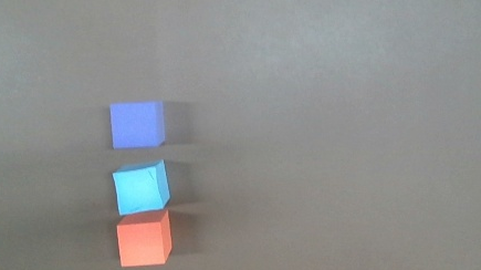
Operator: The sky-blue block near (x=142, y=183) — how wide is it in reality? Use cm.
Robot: 7.1 centimetres
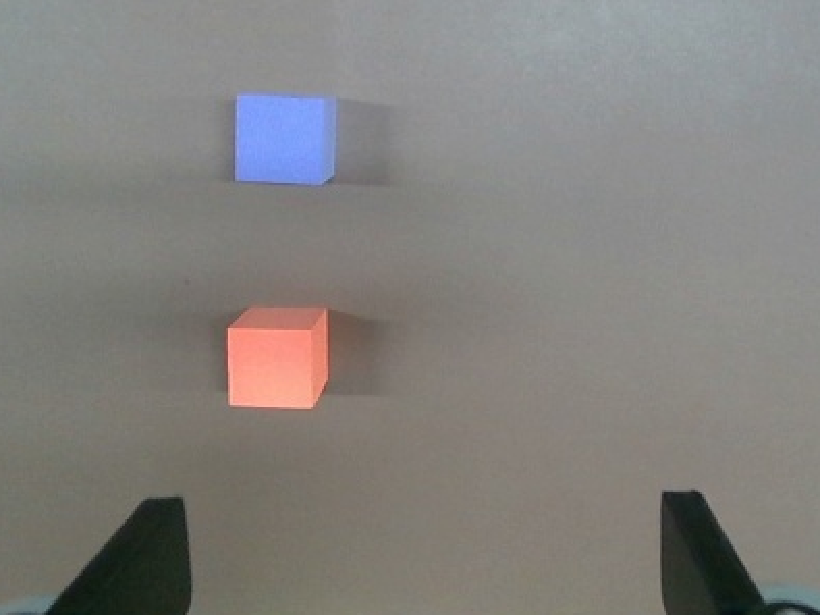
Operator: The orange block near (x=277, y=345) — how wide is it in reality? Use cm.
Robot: 7.0 centimetres
